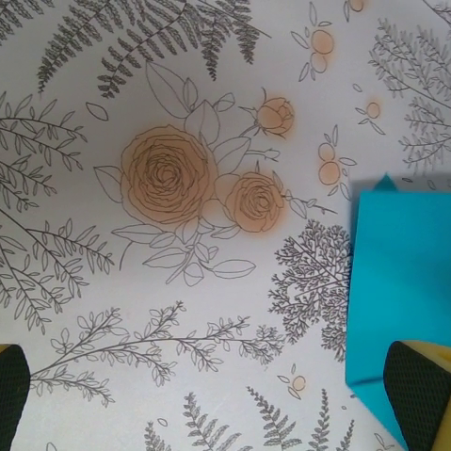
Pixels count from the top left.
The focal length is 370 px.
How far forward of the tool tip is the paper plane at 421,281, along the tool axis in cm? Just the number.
9.7

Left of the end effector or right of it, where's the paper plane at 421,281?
right

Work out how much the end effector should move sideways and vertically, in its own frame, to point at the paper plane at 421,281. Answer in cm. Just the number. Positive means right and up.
12.0, -4.3

